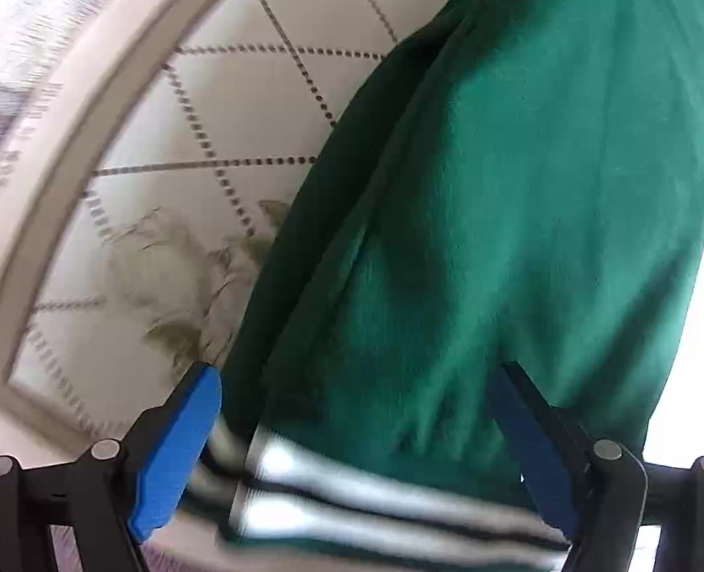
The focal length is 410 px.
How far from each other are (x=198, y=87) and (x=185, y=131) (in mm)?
22

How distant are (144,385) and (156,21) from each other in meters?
0.175

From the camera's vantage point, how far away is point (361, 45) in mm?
181

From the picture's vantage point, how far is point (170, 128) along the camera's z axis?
0.159 m

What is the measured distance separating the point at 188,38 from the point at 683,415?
0.501 meters

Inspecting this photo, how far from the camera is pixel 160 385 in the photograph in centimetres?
16.2

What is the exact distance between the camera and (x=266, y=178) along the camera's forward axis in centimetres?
17.3

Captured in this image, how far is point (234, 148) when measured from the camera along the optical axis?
16.8 cm

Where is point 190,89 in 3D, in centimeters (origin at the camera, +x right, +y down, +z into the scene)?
(-7.5, -8.9, 16.0)

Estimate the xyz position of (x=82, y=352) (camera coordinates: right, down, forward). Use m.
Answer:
(-0.120, 0.032, 0.151)

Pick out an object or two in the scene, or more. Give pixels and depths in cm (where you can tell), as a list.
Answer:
- quilted bedspread [231, 123]: 16.7 cm
- green sweater [516, 202]

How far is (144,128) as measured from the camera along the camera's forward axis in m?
0.156

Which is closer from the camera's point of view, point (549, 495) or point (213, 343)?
point (549, 495)

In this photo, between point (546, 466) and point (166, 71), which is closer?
point (546, 466)

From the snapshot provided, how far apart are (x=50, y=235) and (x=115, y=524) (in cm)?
14.7

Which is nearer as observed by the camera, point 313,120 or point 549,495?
point 549,495

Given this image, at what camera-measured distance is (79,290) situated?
151 millimetres

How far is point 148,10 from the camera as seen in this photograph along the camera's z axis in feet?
0.493
